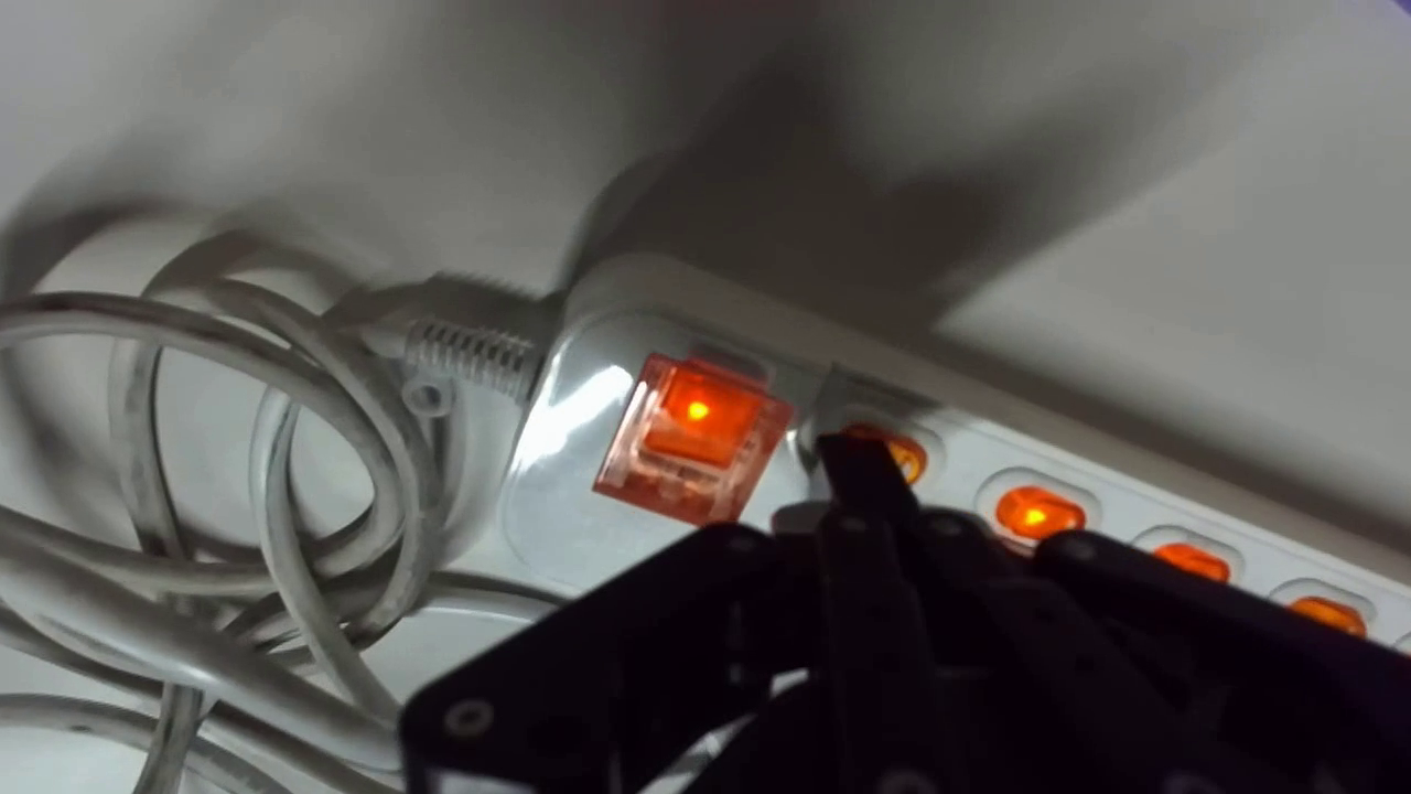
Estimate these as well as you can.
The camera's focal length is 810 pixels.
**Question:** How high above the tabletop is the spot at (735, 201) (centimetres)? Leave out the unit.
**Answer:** 0.0

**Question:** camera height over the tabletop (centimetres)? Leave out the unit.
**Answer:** 19.2

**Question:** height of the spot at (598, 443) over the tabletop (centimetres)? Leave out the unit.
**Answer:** 3.6

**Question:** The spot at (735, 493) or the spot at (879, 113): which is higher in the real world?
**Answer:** spot at (735, 493)

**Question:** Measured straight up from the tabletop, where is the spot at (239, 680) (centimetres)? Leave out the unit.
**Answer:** 8.3

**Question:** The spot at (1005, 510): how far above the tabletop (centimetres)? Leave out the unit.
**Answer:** 3.5

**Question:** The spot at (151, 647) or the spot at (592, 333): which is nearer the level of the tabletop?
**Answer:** spot at (592, 333)

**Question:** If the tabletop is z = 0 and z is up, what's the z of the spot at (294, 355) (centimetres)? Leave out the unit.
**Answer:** 1.7

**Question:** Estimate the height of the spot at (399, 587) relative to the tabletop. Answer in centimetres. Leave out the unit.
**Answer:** 1.9

